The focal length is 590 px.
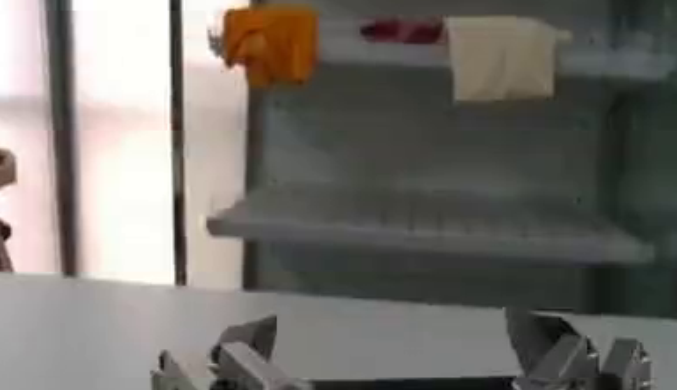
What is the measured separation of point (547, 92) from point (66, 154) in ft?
4.970

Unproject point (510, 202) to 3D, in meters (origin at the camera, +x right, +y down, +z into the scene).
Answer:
(0.429, 0.018, 1.427)

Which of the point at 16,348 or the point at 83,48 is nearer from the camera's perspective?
the point at 16,348

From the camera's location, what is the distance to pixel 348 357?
0.508 m

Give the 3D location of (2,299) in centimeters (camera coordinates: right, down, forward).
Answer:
(-34.4, 10.7, 62.2)

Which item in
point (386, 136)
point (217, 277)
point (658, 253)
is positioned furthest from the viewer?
point (217, 277)

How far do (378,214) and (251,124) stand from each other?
47.2cm

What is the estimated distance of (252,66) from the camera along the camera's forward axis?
1.148 m

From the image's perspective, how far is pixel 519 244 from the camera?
3.716 ft

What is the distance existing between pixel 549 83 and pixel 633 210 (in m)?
0.461

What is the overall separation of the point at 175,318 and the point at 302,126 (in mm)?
1007

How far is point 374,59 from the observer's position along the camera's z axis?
1.141 metres

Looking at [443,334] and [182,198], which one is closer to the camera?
[443,334]

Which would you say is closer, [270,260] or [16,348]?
[16,348]

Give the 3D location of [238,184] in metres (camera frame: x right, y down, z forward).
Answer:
(-0.303, -0.032, 1.827)

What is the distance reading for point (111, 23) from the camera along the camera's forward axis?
182.4 centimetres

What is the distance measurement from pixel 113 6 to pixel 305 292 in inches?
40.92

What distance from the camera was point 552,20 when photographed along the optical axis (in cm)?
143.0

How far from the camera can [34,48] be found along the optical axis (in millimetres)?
1905

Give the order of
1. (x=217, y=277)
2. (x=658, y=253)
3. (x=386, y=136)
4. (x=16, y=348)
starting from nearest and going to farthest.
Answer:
(x=16, y=348)
(x=658, y=253)
(x=386, y=136)
(x=217, y=277)

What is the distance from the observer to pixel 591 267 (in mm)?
1458

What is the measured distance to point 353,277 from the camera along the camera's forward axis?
5.127ft

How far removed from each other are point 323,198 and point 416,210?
0.761ft
